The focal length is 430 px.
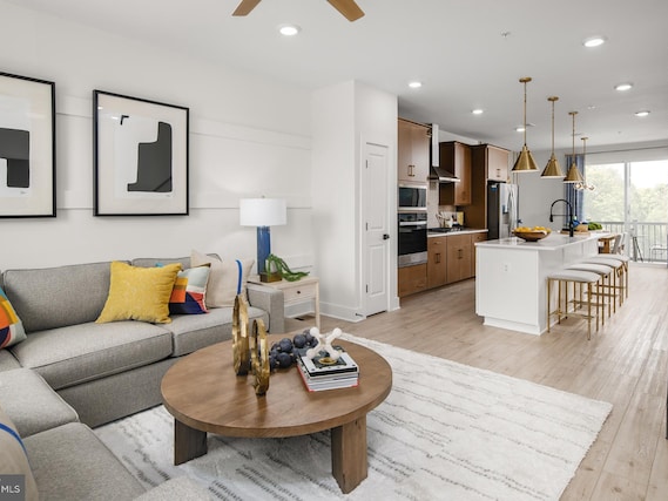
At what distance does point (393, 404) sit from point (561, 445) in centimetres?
90

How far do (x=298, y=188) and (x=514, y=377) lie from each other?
2848 millimetres

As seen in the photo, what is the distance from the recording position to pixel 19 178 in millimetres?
2766

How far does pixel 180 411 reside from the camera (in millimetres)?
1686

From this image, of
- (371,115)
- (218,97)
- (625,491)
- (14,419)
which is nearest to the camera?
(14,419)

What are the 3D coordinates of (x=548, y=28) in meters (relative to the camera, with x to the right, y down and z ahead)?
(1.64, -1.70, 3.37)

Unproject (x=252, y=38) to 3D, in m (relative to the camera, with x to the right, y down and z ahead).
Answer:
(-0.64, -1.68, 3.40)

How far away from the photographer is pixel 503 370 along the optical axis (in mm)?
3276

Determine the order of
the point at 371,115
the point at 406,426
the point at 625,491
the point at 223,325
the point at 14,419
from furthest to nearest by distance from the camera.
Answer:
1. the point at 371,115
2. the point at 223,325
3. the point at 406,426
4. the point at 625,491
5. the point at 14,419

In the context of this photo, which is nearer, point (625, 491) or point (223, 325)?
point (625, 491)

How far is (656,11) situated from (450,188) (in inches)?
178

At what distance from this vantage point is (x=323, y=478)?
75.3 inches

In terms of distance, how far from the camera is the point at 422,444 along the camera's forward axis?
2.22m

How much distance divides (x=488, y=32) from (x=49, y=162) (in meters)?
3.36

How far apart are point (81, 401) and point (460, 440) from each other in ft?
6.55

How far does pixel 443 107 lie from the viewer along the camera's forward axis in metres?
5.81

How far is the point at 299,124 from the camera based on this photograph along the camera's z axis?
15.7 ft

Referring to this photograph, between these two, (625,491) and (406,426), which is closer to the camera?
(625,491)

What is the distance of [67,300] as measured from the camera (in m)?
2.69

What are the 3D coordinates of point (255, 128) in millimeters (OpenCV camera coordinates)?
(-785, -1215, 4284)

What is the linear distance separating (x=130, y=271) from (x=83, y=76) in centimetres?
149

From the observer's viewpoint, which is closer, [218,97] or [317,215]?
[218,97]

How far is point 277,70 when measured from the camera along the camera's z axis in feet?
13.7
